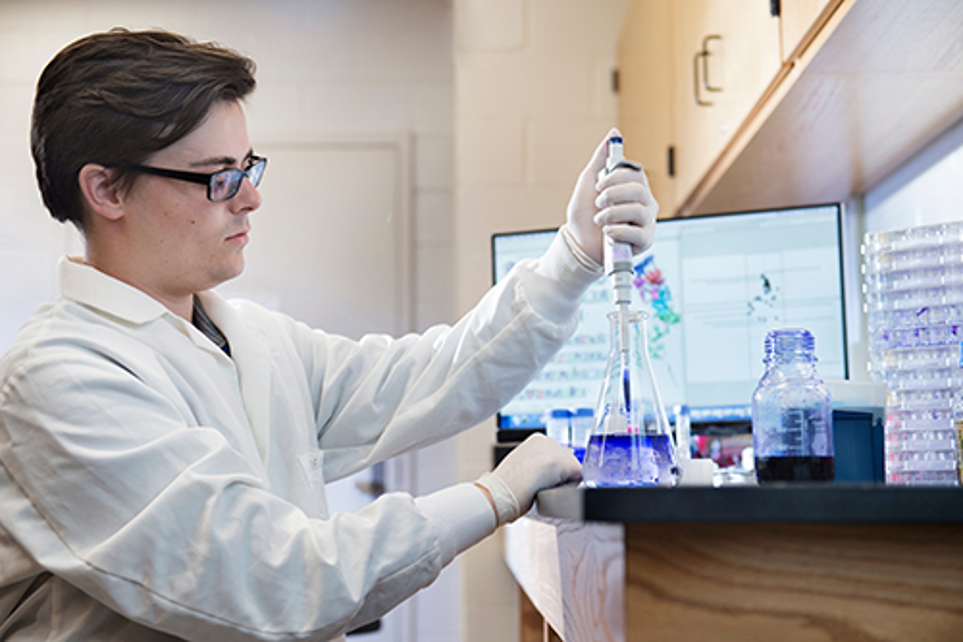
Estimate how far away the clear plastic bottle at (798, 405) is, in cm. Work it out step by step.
Edge pixels: (789, 328), (795, 481)
Real size ≈ 15.1 cm
Size in pixels = √((795 − 789)² + (481 − 328)²) = 153 px
Focal length ≈ 900 px
Distance = focal length × real size / size in pixels = 900 × 15.1 / 153 = 88.8 cm
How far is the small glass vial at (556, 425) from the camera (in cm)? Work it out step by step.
Edge pixels: (564, 408), (564, 446)
Real size ≈ 6.6 cm
Size in pixels = 446 − 408 = 38 px
Distance = focal length × real size / size in pixels = 900 × 6.6 / 38 = 156.3 cm
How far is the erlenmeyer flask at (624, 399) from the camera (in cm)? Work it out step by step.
Edge pixels: (630, 310), (633, 486)
Real size ≈ 18.4 cm
Size in pixels = √((633 − 630)² + (486 − 310)²) = 176 px
Distance = focal length × real size / size in pixels = 900 × 18.4 / 176 = 94.1 cm
